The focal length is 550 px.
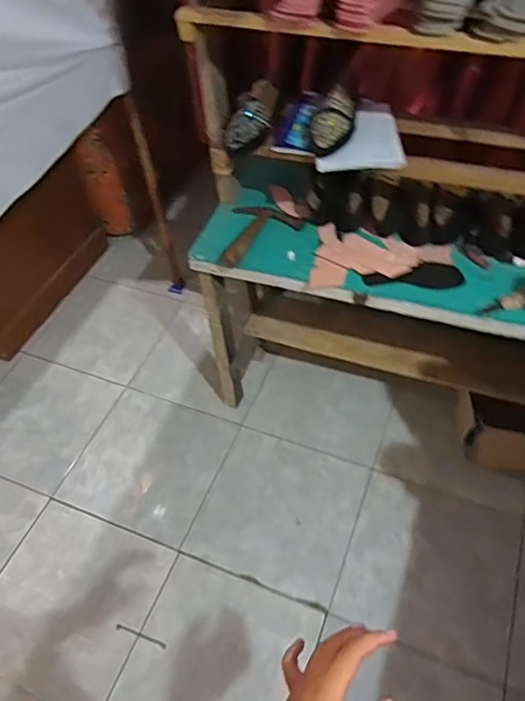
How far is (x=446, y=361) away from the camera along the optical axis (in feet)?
4.879

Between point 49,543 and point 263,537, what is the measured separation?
0.563m

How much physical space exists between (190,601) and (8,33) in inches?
52.29

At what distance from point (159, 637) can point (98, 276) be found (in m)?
1.339

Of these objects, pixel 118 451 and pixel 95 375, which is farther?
pixel 95 375

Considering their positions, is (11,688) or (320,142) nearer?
(320,142)

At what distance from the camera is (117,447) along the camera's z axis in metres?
1.640

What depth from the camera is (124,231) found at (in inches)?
88.40

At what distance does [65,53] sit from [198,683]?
1.447m

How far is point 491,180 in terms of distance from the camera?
3.425 ft

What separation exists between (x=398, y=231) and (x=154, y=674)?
1128 millimetres

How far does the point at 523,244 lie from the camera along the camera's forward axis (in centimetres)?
116.0

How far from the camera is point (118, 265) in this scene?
2181mm

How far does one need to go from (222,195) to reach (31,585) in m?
1.073

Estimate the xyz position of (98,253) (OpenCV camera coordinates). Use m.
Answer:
(-0.656, -0.387, 2.188)

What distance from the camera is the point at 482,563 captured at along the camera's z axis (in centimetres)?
139.6

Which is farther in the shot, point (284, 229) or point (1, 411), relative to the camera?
point (1, 411)

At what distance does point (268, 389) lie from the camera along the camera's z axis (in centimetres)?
170.9

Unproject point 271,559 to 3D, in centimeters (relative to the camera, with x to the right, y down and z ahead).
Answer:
(2.2, 53.2, 138.9)

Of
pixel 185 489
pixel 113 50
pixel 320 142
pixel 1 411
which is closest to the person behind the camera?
pixel 320 142

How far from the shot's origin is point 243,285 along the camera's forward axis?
1.571 metres

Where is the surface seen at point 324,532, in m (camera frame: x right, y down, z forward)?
(0.162, 0.478, 1.435)

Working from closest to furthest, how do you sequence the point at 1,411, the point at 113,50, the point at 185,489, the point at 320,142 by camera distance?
the point at 320,142
the point at 113,50
the point at 185,489
the point at 1,411
